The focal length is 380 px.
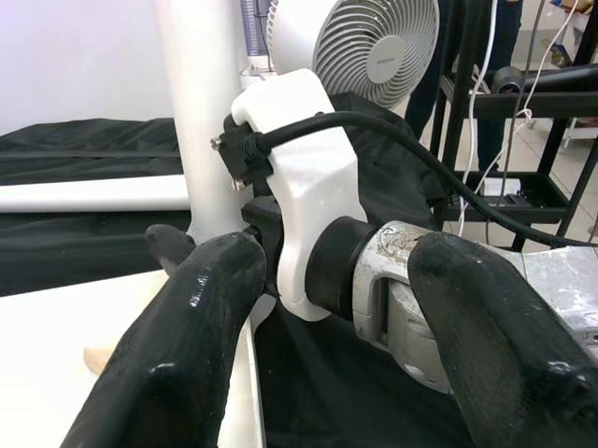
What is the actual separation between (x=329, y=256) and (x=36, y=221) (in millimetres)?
387

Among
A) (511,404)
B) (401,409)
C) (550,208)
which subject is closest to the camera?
(511,404)

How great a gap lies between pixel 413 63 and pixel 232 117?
0.62 m

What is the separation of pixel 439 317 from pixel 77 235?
1.297 feet

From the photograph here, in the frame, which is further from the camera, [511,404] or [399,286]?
[399,286]

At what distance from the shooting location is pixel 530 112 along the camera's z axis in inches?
29.55

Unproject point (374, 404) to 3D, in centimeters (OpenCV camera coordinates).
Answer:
(4.4, 10.8, 21.5)

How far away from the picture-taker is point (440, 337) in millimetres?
86

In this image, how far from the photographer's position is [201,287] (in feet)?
0.23

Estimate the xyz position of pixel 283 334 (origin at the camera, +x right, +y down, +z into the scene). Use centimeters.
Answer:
(-1.1, 8.2, 26.6)

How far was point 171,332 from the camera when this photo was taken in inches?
2.37

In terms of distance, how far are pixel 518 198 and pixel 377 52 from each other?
631 mm

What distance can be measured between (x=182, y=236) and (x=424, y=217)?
24.9 cm

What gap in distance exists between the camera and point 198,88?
9.20 inches

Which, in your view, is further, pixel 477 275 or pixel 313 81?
pixel 313 81

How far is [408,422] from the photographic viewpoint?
0.20 meters

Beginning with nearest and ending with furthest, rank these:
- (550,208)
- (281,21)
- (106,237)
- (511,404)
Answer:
1. (511,404)
2. (106,237)
3. (281,21)
4. (550,208)

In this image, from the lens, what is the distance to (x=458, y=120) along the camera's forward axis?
0.81 m

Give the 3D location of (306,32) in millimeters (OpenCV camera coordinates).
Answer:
(12, -300, 600)

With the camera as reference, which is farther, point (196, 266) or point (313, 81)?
point (313, 81)

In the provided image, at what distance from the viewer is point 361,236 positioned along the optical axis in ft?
0.57

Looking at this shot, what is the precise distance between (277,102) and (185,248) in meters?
0.10

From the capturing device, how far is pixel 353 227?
0.591 ft
